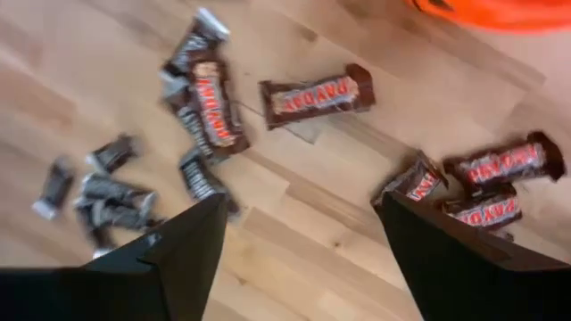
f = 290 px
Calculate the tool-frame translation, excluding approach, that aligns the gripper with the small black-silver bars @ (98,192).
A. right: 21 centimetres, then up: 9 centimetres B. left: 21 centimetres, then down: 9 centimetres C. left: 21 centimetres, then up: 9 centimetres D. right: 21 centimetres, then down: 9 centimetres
B
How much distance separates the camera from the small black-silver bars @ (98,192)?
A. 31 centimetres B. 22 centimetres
A
